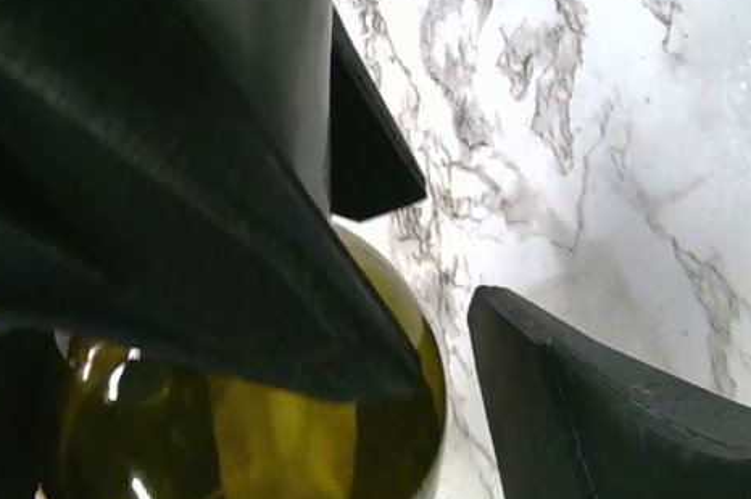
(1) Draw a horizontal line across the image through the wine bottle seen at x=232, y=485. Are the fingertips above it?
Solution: yes
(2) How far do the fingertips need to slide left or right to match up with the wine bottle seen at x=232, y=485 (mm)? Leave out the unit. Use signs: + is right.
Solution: -4
